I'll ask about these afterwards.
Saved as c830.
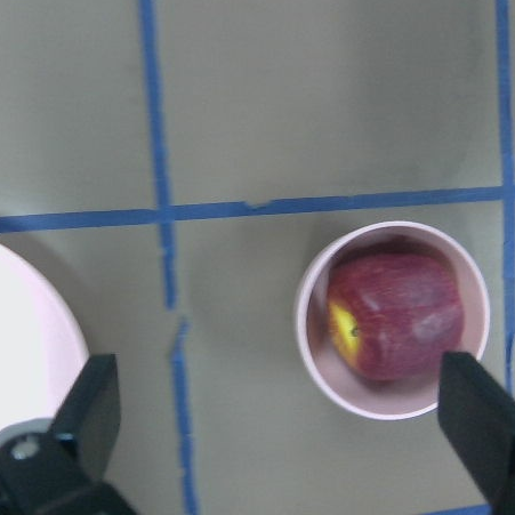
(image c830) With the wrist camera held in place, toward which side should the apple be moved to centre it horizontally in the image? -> left
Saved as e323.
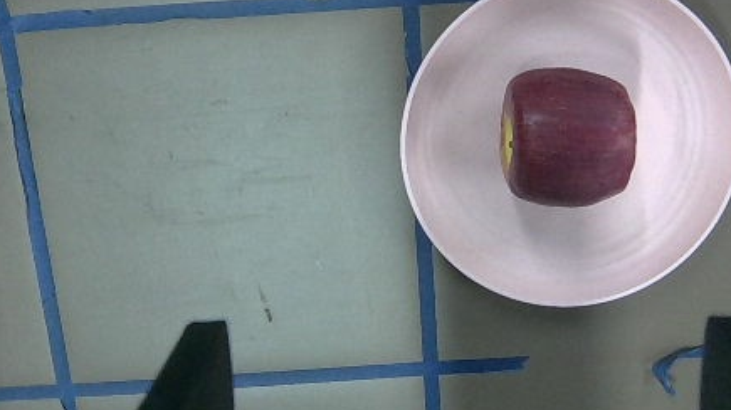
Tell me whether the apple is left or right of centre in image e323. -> right
